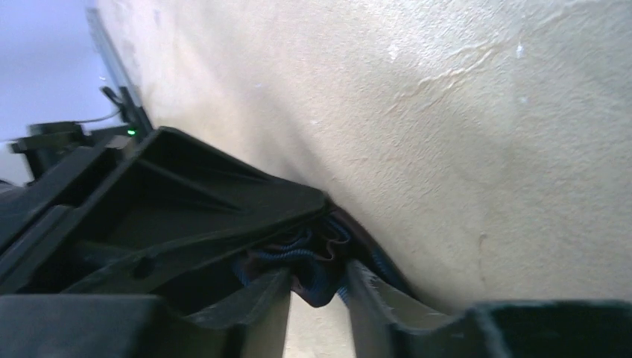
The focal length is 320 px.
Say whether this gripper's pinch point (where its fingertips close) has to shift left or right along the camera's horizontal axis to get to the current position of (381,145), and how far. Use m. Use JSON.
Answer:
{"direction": "right", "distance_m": 0.025}

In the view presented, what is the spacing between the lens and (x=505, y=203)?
91 mm

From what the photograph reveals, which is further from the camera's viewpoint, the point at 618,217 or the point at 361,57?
the point at 361,57

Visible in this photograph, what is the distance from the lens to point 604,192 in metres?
0.073

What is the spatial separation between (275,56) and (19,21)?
0.654 m

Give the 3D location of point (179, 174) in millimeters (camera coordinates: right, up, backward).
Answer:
(-63, 4, -142)

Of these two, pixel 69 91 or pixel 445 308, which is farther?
pixel 69 91

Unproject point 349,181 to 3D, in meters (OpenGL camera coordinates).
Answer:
(0.012, 0.001, -0.144)

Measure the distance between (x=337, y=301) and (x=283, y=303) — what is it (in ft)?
0.267

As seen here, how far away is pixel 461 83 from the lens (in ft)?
0.300

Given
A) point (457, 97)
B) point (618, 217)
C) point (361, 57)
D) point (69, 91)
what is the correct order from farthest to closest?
1. point (69, 91)
2. point (361, 57)
3. point (457, 97)
4. point (618, 217)

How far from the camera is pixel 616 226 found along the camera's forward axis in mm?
72

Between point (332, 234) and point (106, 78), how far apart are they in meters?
0.690

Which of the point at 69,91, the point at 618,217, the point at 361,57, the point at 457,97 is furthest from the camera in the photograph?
the point at 69,91

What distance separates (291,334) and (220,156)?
0.555ft

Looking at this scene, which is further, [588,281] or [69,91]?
[69,91]

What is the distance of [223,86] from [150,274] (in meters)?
0.154

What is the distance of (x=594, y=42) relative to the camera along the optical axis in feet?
0.220

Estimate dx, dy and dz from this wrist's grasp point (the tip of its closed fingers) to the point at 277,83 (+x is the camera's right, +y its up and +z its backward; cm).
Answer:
(-2.1, 8.7, -2.1)

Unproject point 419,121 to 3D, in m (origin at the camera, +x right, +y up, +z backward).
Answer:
(0.032, 0.020, -0.106)

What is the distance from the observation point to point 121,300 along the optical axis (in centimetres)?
3.3

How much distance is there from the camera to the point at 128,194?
12.2 centimetres

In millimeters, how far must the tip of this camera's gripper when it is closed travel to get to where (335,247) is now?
12

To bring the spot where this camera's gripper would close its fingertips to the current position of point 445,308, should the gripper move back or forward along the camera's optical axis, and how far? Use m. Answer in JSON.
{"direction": "back", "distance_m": 0.027}

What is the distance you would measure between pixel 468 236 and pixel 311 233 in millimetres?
65

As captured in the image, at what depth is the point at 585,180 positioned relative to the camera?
0.245ft

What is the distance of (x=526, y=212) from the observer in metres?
0.087
